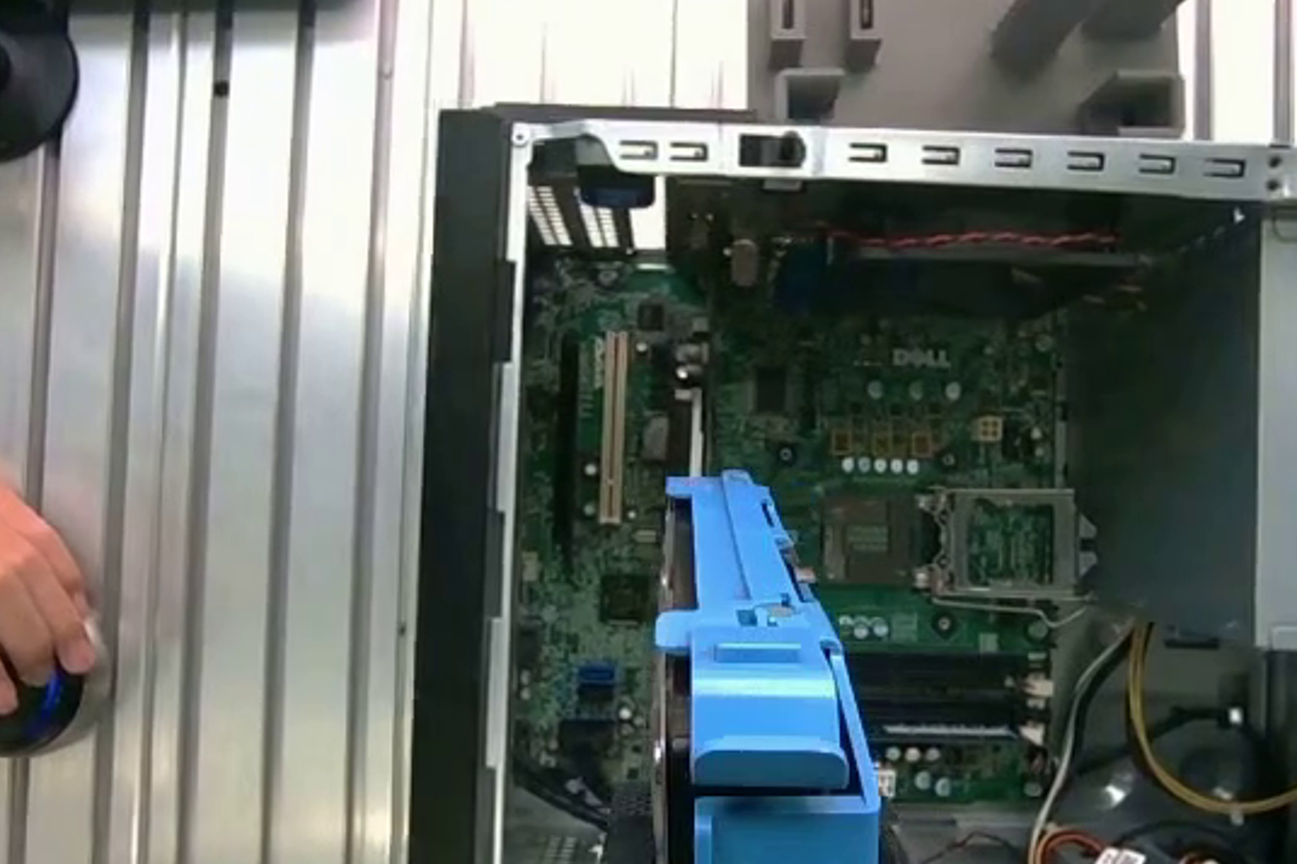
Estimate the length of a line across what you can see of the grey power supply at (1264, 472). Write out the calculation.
Physical span ≈ 13.7 cm
Edges: (1264, 211), (1264, 647)
Span in the image = 647 − 211 = 436 px
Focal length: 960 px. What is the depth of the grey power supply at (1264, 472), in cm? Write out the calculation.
Depth = focal length × physical span / span in the image = 960 × 13.7 / 436 = 30.2 cm
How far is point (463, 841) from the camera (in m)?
0.277
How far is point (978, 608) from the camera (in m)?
0.436
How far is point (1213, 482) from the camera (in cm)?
32.3
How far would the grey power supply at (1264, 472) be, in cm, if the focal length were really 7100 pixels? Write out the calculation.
Depth = focal length × physical span / span in the image = 7100 × 13.7 / 436 = 223.1 cm
